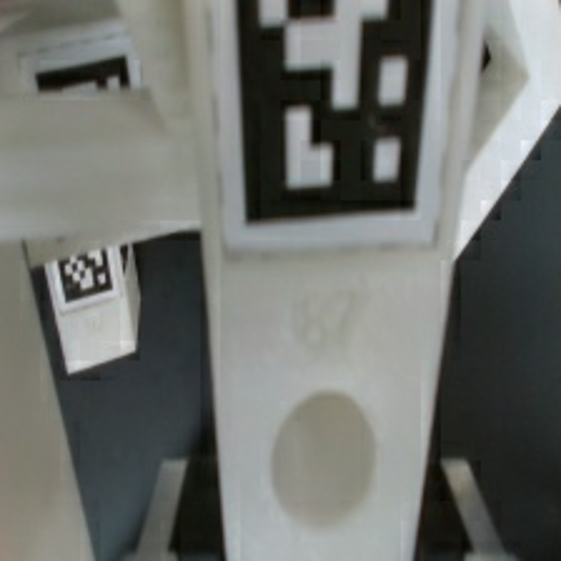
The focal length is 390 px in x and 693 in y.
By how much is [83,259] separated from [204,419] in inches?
3.89

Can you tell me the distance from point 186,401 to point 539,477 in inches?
10.75

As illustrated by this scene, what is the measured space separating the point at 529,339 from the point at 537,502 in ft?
0.314

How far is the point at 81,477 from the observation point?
9.28 inches

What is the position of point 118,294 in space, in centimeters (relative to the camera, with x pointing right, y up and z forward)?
(-7.0, -0.4, 16.8)

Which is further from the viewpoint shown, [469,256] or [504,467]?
[504,467]

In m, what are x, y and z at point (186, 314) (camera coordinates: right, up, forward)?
(-0.055, -0.012, 0.221)

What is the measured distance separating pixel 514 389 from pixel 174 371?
23.3 cm

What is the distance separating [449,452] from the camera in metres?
0.285

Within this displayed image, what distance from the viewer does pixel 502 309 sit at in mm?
262

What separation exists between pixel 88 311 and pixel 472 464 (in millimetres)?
263

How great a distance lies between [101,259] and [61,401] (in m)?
0.085

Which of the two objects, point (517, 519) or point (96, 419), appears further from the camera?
point (517, 519)

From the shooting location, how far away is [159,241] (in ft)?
0.682

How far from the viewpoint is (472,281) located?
9.90 inches

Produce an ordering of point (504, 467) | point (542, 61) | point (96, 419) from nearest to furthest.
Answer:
point (542, 61) → point (96, 419) → point (504, 467)

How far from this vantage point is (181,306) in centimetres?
22.0

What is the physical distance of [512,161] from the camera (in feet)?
0.673

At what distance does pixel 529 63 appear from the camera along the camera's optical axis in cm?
19.3

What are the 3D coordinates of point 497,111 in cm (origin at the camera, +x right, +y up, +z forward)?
(10.9, 4.7, 20.3)

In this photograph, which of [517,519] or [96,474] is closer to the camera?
[96,474]

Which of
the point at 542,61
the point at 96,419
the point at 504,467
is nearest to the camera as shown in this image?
the point at 542,61

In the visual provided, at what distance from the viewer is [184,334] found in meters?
0.224
